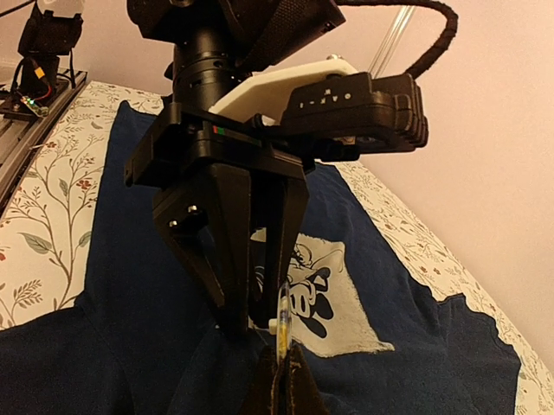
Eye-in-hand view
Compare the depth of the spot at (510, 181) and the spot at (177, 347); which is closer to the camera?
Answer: the spot at (177, 347)
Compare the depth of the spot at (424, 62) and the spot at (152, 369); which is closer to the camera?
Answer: the spot at (424, 62)
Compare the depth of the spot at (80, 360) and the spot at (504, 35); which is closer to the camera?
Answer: the spot at (80, 360)
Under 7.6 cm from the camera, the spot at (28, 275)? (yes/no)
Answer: no
